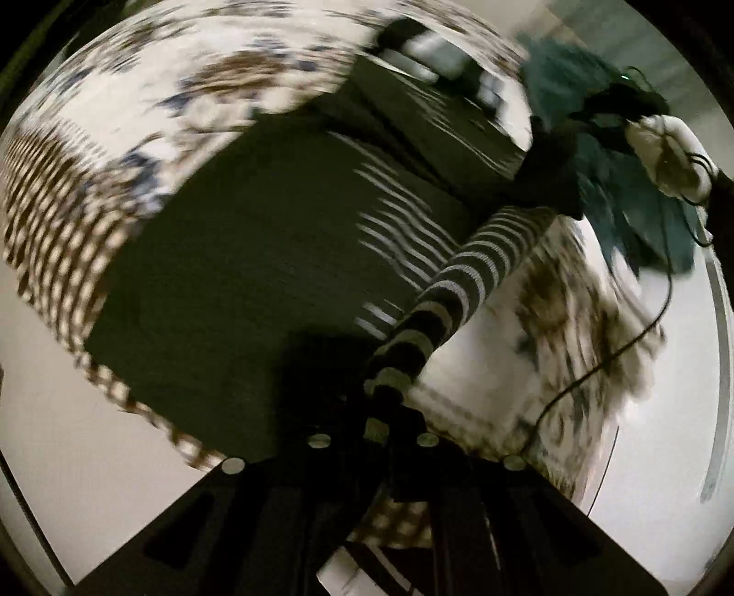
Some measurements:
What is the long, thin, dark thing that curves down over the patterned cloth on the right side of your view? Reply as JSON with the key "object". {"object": "cable"}
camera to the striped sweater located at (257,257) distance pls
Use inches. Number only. 8.6
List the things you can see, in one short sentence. I can see a dark striped garment, a floral and checked cloth, a teal cloth, a dark cable, a pale surface and my black gripper.
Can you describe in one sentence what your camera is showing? A dark garment with light stripes is spread out on a patterned cloth over a pale surface, with my gripper in the foreground and a bunched teal cloth and a cable towards the upper right.
